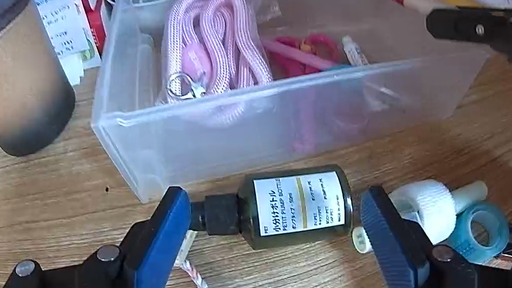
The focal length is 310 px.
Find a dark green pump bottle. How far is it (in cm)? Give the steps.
Pixel: (289, 206)
Edge pixels: (265, 172), (276, 247)
Apparent span = sqrt((276 - 265)^2 + (247 - 172)^2) = 76 px
Physical span ≈ 3.8 cm
Distance from the camera = focal length * physical span / apparent span = 310 * 3.8 / 76 = 15.5 cm
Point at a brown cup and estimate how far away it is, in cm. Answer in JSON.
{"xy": [20, 111], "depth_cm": 16.2}
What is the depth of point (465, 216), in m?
0.159
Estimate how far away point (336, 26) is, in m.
0.315
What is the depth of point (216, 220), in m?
0.149
